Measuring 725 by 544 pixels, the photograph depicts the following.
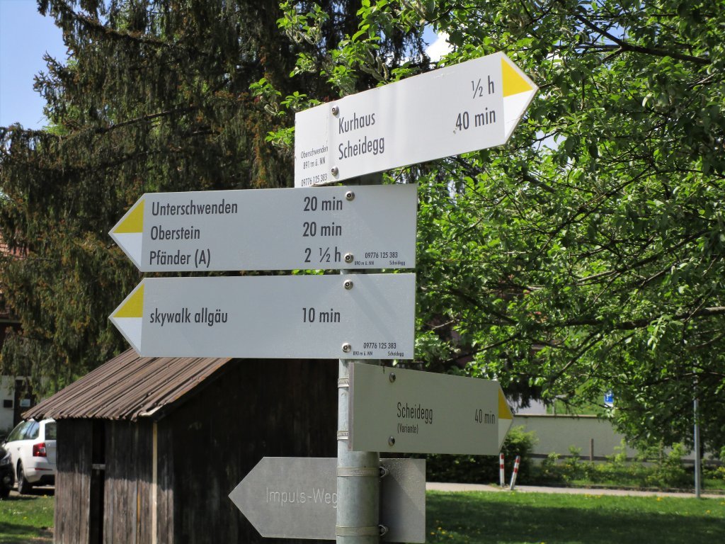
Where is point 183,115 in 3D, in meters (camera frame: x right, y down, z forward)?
(-3.12, -2.74, 15.35)

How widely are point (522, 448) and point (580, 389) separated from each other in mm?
15985

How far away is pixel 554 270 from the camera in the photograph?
8.55 meters

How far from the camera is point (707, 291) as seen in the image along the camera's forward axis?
323 inches

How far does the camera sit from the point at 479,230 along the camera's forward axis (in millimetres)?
8734

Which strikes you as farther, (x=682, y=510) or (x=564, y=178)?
(x=682, y=510)

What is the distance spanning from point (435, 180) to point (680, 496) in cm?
1442

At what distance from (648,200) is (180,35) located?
987cm

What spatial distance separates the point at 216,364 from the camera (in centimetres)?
866

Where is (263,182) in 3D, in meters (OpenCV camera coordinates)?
(-1.50, -1.36, 13.37)

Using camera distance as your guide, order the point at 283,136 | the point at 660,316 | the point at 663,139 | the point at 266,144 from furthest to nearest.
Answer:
the point at 266,144 → the point at 283,136 → the point at 660,316 → the point at 663,139

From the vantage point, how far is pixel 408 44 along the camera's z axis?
14867 millimetres

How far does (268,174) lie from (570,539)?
7460mm

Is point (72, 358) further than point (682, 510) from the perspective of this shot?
No

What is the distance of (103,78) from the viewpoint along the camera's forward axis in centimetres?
1476

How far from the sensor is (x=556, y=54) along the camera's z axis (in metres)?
6.64

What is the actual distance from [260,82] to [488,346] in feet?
13.6

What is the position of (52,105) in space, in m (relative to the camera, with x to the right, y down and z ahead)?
(-5.49, -2.95, 15.55)

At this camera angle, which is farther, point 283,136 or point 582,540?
point 582,540

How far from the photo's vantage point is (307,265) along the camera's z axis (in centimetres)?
337

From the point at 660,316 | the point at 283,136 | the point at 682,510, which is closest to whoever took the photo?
the point at 660,316

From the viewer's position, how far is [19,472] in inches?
796

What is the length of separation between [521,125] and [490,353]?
104 inches
